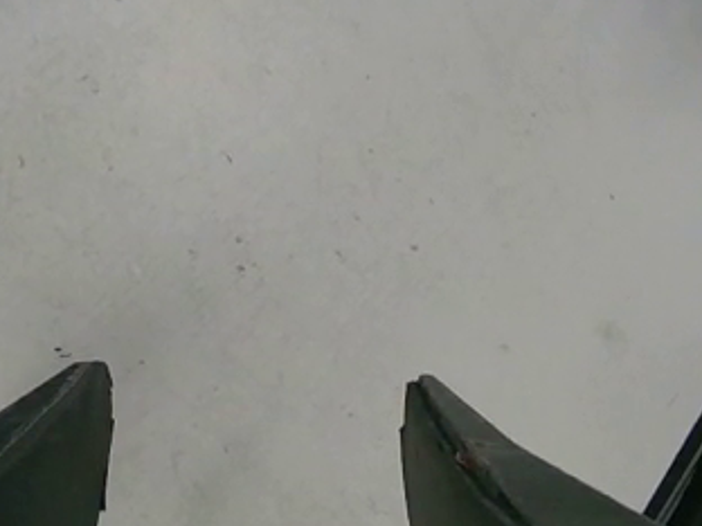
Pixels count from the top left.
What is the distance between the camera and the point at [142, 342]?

28.8 cm

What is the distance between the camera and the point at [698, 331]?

40.3 cm

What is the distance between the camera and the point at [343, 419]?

31.6 cm

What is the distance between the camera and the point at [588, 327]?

37.4 cm

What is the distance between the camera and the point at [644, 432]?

37.8 cm

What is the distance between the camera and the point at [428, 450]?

12.3 cm

